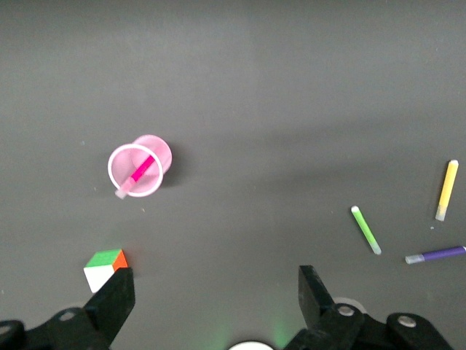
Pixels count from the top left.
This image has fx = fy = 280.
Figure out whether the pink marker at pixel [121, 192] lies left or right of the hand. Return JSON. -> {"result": "left"}
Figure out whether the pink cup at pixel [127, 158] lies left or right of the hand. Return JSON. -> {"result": "left"}
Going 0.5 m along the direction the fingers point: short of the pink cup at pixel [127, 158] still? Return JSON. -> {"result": false}
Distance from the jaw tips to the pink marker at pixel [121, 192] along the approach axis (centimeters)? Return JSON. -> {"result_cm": 31.0}
